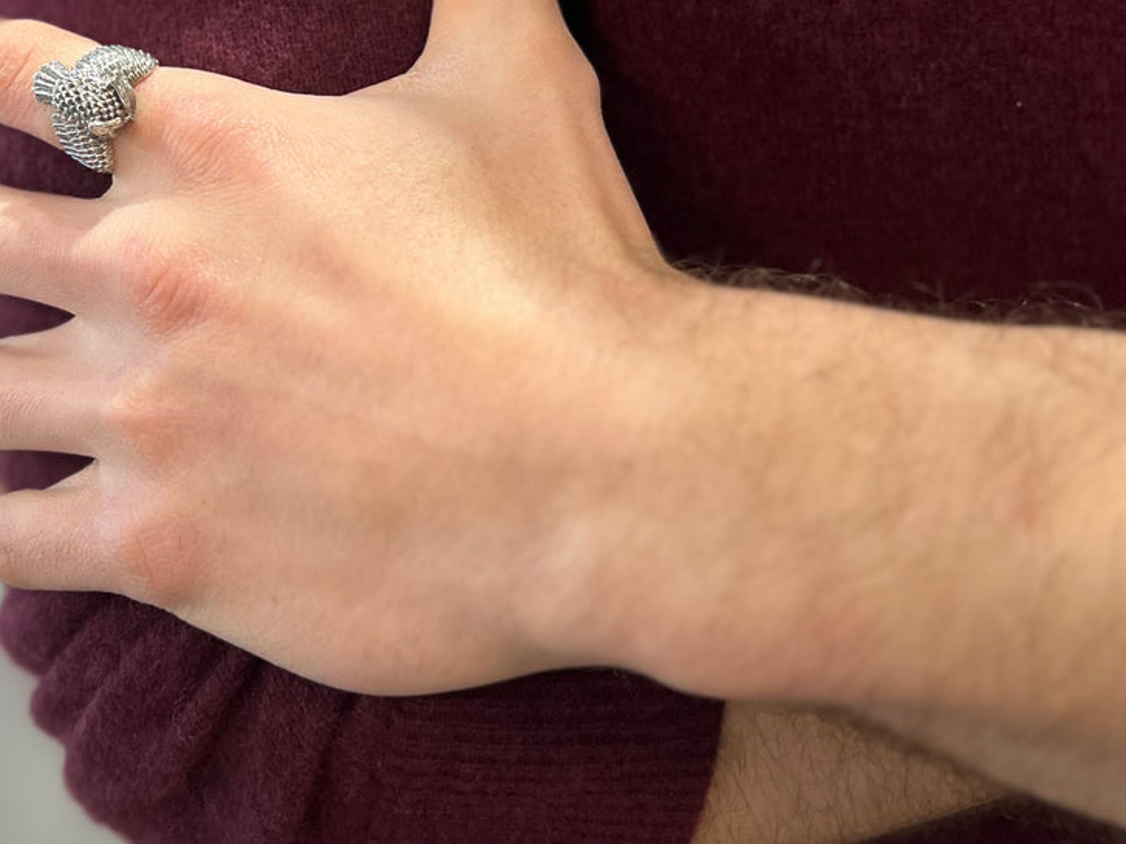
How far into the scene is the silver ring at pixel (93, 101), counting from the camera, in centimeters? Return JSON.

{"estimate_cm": 43.5}

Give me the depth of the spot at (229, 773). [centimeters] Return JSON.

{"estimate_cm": 44.5}

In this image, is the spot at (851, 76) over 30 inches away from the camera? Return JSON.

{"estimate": false}

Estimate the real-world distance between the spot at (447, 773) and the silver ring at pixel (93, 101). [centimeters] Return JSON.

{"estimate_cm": 14.9}

